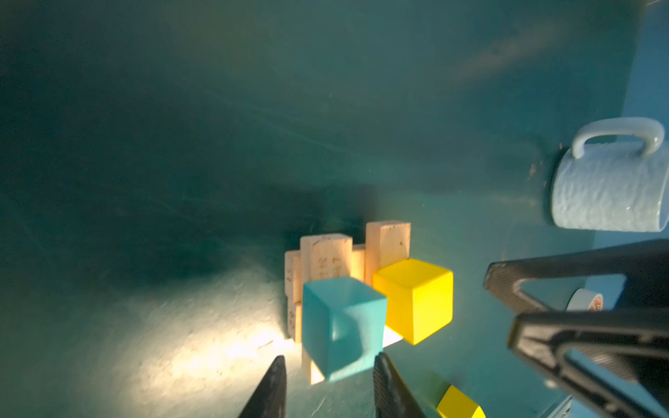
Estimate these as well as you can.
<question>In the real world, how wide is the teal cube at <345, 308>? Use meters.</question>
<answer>~0.039 meters</answer>
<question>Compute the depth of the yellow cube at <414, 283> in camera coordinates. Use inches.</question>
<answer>~4.7 inches</answer>
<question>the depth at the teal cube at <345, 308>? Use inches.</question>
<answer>~3.8 inches</answer>
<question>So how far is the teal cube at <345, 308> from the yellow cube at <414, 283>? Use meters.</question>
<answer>~0.044 meters</answer>
